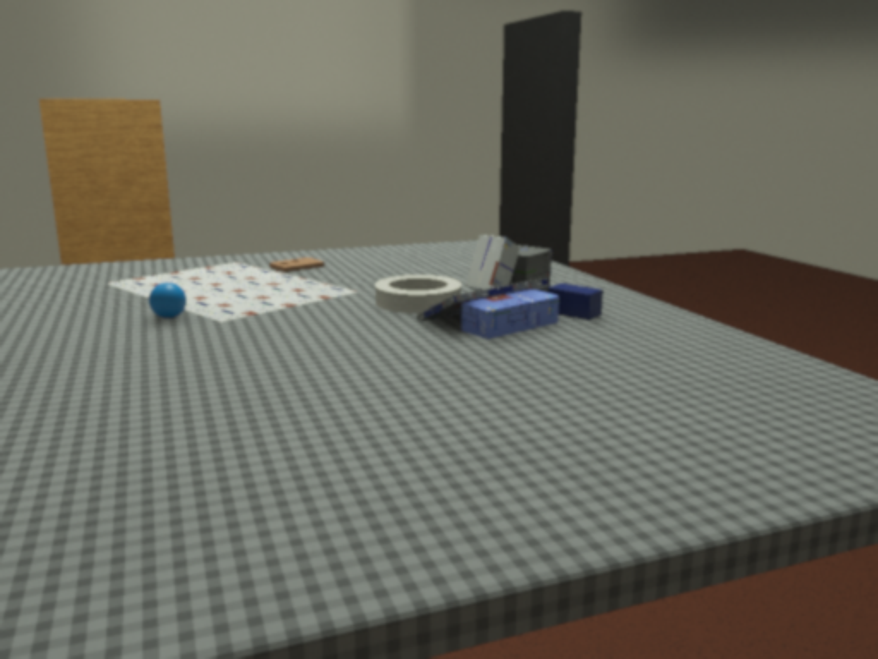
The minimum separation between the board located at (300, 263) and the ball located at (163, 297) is 25.3 cm.
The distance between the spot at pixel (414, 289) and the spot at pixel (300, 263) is 25.0 cm.
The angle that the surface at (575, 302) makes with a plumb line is 0°.
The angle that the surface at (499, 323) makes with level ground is 90°.
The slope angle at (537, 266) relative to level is 90°.
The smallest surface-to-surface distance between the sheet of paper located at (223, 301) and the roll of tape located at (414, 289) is 4.7 cm.
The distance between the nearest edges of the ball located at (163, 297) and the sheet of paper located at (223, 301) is 1.7 cm.
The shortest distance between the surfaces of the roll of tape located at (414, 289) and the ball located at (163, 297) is 22.5 cm.
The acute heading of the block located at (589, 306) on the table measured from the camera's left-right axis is 39°.
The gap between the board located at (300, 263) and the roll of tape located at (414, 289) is 21.8 cm.
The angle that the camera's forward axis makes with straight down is 74°.
